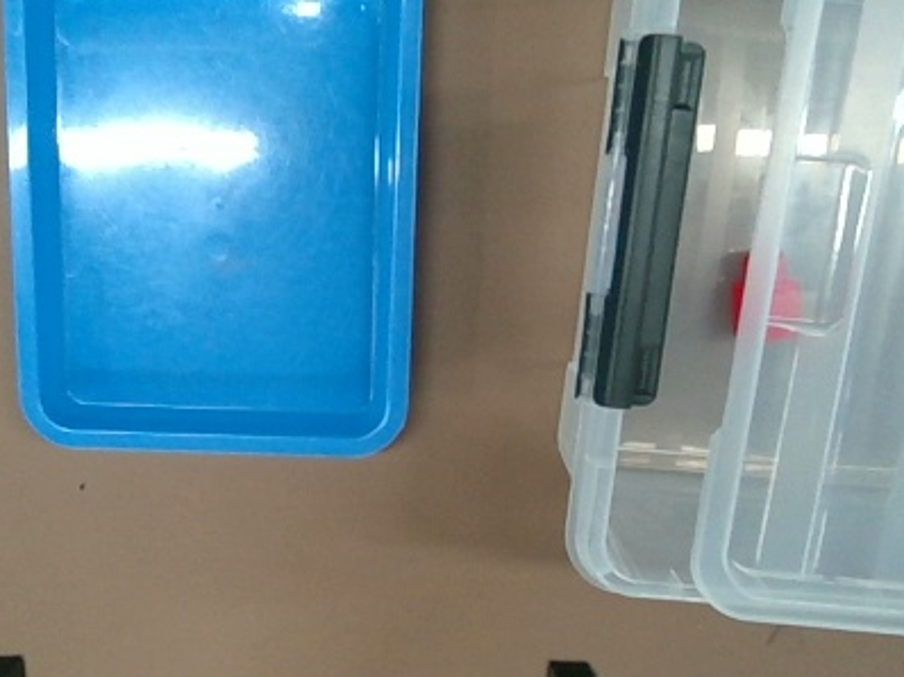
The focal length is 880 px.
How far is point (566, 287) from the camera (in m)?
0.599
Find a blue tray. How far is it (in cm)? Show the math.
Location: (214, 87)
Edge pixels: (11, 186), (413, 196)
Apparent span = √((413 − 11)² + (196 − 186)²) = 402 px
Actual span ≈ 26.2 cm
Distance from the camera = focal length × actual span / apparent span = 880 × 26.2 / 402 = 57.4 cm
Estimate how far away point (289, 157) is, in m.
0.587
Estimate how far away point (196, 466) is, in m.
0.630
